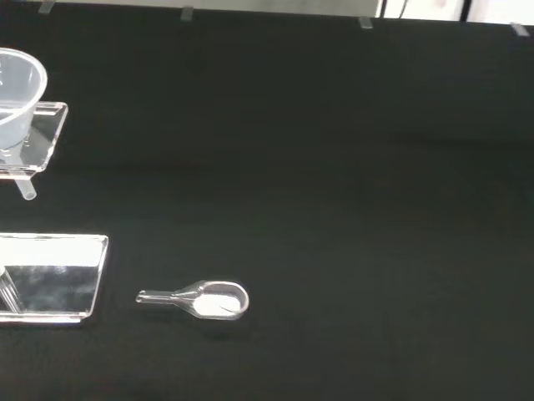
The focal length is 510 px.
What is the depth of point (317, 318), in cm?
49.8
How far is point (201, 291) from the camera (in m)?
0.498
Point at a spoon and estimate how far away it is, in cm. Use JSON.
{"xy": [201, 299], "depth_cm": 49.5}
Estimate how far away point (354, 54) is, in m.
0.829
